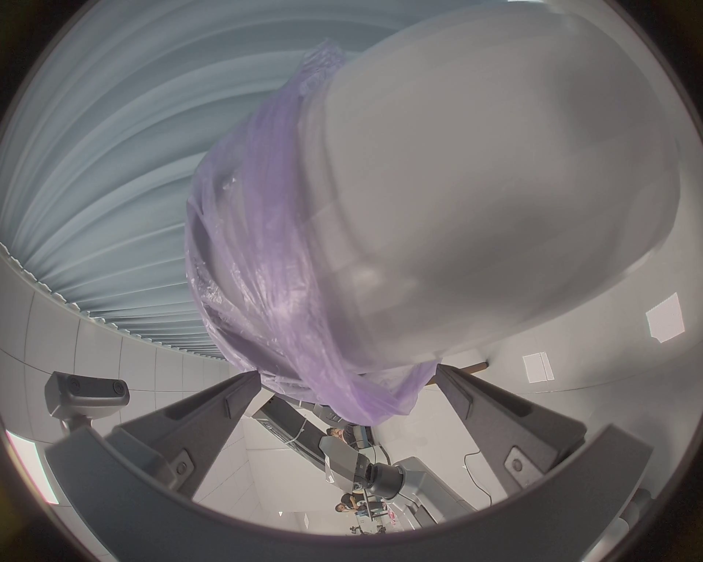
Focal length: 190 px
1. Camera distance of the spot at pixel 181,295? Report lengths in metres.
0.909
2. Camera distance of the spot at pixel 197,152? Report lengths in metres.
0.337
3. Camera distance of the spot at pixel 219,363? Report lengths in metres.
3.012
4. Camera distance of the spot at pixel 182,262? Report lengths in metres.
0.730
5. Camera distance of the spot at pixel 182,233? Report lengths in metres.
0.603
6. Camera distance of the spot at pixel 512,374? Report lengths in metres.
0.433
